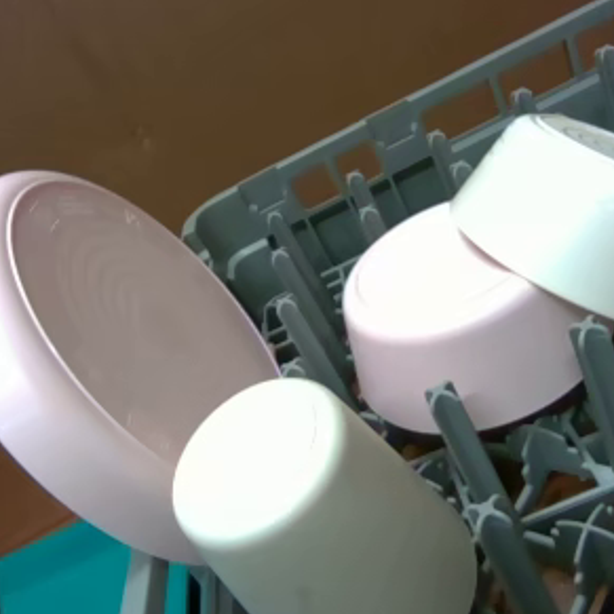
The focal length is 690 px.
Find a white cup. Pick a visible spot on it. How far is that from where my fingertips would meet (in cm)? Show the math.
Where the fingertips would meet: pixel (317, 581), depth ≈ 9.5 cm
White cup: pixel (328, 534), depth ≈ 17.9 cm
Forward = object depth - fingertip depth = 17.9 - 9.5 = 8.4 cm
Right of the fingertips ≈ 0.3 cm
Down from the fingertips ≈ 1.9 cm
Distance = √(forward² + right² + down²) = √(8.4² + 0.3² + 1.9²) = 8.6 cm
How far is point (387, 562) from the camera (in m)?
0.191
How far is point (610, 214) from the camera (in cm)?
24.1
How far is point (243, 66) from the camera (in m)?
0.558
